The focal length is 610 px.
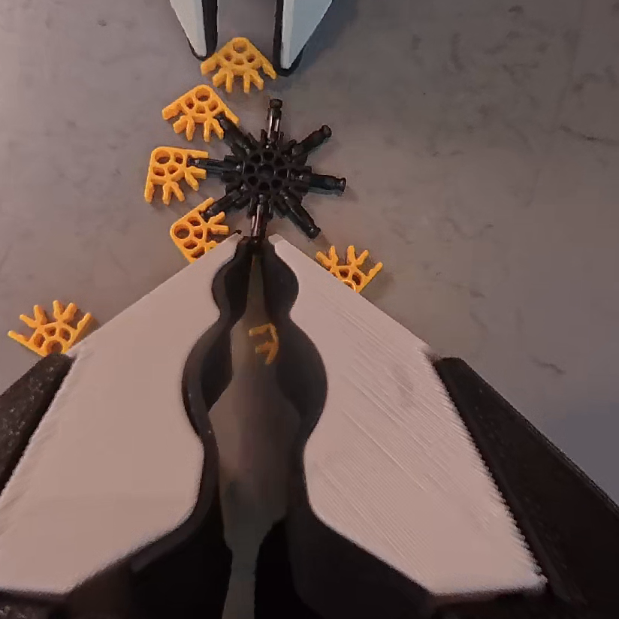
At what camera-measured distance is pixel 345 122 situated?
0.165 metres

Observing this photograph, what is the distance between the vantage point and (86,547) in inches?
2.61

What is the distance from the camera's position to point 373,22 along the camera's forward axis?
172 mm

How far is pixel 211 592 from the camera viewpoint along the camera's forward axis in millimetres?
137

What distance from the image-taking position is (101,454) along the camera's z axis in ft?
0.255
